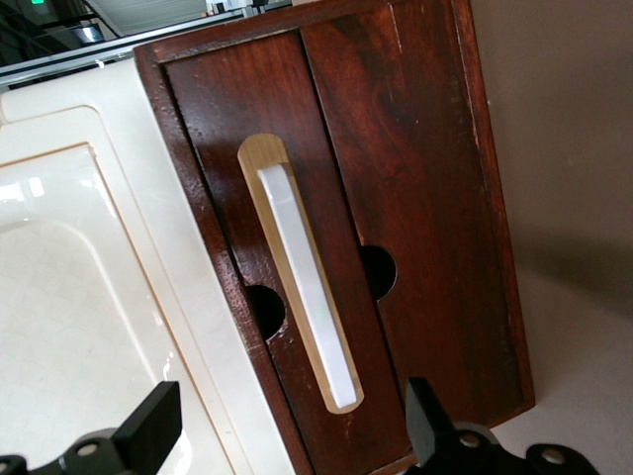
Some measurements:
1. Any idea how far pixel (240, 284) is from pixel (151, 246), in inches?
2.4
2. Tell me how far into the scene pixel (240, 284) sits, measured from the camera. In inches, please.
10.0
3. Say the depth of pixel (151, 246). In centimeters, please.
23.7
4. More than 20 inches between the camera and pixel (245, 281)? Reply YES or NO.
NO
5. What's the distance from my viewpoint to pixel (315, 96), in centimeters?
23.6
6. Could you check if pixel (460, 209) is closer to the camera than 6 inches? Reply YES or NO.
NO
